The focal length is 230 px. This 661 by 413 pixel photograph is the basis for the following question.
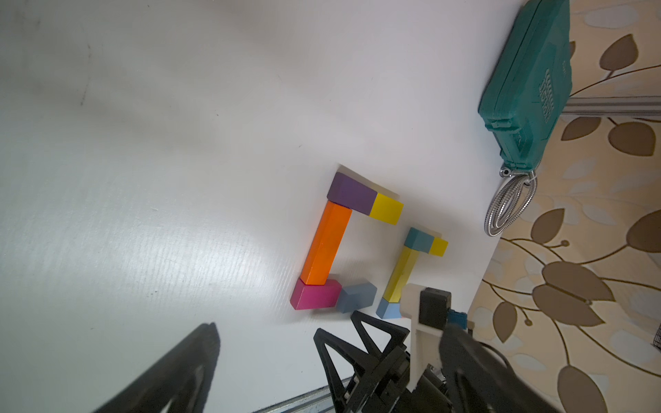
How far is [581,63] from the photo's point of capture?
53.6cm

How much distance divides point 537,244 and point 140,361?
893 mm

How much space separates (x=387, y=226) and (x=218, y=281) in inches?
8.76

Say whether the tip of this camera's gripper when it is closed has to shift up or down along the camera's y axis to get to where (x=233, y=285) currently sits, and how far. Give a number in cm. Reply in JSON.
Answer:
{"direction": "down", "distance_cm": 2.0}

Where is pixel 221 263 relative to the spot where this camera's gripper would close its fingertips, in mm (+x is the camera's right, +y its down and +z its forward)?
(-95, -3, 108)

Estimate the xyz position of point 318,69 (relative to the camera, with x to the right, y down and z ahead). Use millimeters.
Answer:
(-10, -113, 204)

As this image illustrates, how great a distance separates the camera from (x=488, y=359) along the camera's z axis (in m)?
0.073

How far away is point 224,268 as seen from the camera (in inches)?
8.10

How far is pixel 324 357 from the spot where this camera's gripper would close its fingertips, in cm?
20.2

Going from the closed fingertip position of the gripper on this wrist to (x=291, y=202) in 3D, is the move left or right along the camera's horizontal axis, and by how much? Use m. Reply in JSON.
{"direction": "left", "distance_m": 0.038}

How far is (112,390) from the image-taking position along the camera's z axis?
18.1 centimetres

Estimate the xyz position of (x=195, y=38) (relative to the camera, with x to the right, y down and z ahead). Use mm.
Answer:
(-88, -103, 150)

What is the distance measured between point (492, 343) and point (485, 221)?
0.398 metres

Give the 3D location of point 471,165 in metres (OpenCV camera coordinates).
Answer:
(0.264, -0.071, 0.429)

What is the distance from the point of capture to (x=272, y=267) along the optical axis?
0.236 metres

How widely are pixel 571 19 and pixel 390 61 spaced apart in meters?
0.502

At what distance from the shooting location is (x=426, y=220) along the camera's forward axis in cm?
39.0

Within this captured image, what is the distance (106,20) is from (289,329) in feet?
0.942

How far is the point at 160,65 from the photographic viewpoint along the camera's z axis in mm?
144

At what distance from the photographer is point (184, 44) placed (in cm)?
14.8

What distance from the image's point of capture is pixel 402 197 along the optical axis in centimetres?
33.2

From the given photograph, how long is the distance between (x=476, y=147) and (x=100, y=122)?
1.632ft

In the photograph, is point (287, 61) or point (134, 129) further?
point (287, 61)

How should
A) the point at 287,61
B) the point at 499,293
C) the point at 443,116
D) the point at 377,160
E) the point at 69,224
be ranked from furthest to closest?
1. the point at 499,293
2. the point at 443,116
3. the point at 377,160
4. the point at 287,61
5. the point at 69,224

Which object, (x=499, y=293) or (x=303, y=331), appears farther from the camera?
(x=499, y=293)

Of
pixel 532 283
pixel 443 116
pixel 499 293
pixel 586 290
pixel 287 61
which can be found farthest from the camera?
pixel 499 293

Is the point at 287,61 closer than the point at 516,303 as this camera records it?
Yes
